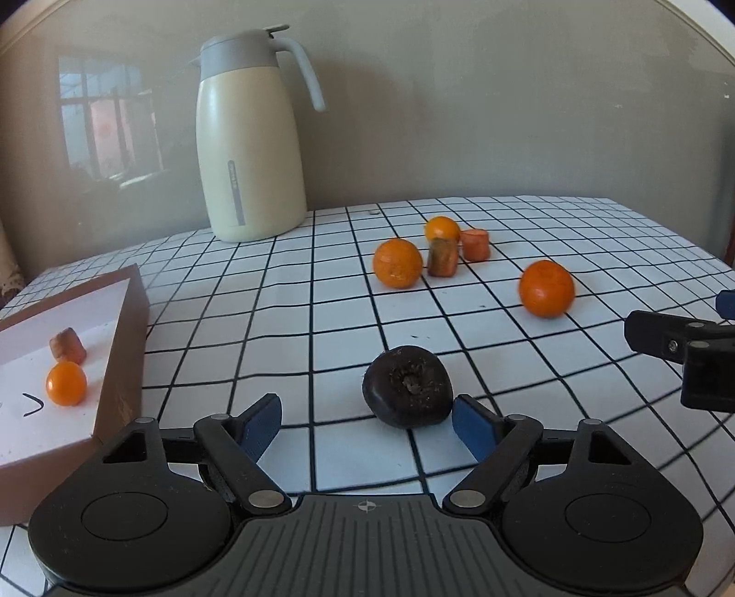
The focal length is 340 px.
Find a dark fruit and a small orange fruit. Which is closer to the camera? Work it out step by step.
Dark fruit: pixel (407, 386), depth: about 14.8 cm
Small orange fruit: pixel (547, 284), depth: about 21.5 cm
Compare the depths: 14.8 < 21.5
Closer: dark fruit
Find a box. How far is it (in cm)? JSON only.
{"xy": [110, 365], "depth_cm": 14.7}
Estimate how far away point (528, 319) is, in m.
0.23
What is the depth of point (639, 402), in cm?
15.2
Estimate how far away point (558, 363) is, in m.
0.19
